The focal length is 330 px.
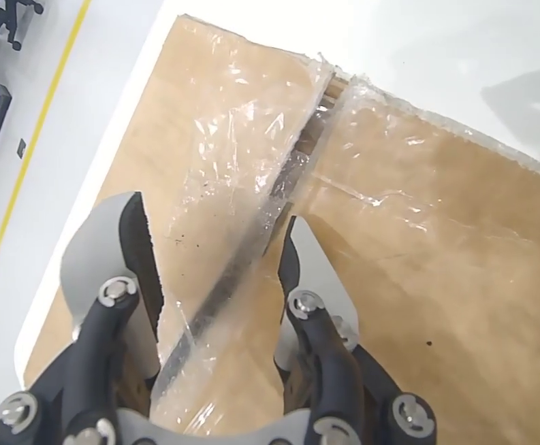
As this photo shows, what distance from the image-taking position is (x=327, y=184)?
132 millimetres

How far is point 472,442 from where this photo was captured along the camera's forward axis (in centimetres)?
10.3

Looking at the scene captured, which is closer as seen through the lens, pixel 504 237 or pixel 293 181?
pixel 504 237

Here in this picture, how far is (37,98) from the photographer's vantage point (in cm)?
186.6

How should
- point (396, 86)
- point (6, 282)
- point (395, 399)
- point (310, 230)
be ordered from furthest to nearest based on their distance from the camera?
point (6, 282) > point (396, 86) > point (310, 230) > point (395, 399)

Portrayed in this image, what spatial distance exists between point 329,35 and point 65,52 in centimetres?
208.8

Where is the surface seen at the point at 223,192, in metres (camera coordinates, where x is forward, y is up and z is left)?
(0.152, 0.014, 0.022)

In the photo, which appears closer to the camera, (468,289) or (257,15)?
(468,289)

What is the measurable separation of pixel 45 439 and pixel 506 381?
12.3cm

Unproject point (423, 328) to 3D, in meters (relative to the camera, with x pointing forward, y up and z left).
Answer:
(0.113, -0.035, -0.050)

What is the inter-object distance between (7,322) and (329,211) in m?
2.548

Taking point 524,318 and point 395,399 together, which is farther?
point 524,318

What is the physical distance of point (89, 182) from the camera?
496mm

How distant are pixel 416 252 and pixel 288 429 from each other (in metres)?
0.076

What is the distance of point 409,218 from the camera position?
118 millimetres

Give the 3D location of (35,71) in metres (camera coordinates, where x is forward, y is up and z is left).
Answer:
(1.912, 1.022, 1.551)

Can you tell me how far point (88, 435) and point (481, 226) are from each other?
11.9 centimetres

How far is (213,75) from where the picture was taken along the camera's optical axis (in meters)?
0.162

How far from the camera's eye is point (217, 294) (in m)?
0.151

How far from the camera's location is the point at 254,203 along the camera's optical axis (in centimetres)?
14.4

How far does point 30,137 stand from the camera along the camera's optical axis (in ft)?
6.158

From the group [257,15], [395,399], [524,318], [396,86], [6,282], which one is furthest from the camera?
[6,282]
